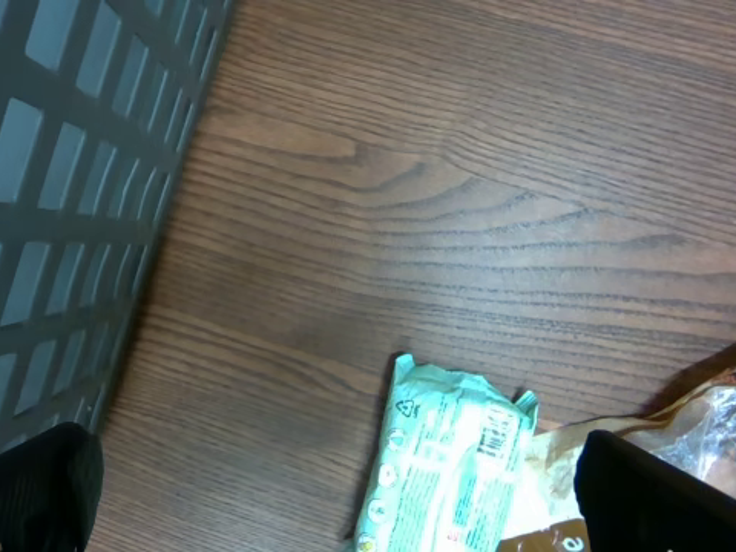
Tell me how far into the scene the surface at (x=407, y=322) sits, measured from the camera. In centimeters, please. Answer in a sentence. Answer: The distance between the lens and the surface at (x=407, y=322) is 28.5 centimeters.
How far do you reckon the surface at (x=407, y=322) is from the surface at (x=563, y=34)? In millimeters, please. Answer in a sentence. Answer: A string stretched from the surface at (x=407, y=322) to the surface at (x=563, y=34) would measure 181 millimeters.
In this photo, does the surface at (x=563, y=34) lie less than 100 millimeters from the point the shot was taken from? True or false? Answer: False.
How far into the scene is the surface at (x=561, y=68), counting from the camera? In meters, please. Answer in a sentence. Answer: The camera sees the surface at (x=561, y=68) at a depth of 0.282 meters.
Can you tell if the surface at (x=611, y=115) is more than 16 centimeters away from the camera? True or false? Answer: True.
